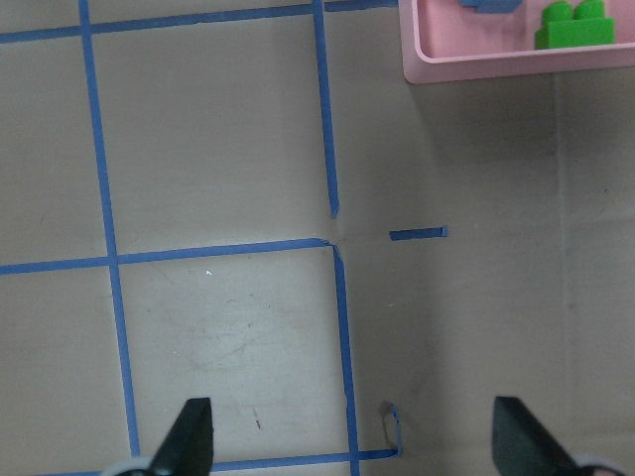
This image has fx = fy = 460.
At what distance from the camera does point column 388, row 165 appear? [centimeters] around 48.1 cm
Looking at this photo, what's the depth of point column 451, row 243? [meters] around 0.486 m
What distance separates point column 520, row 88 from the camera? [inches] around 18.7 in
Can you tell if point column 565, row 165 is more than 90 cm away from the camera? no
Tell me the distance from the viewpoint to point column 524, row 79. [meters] around 0.473 m
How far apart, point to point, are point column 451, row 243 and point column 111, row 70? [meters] around 0.397 m
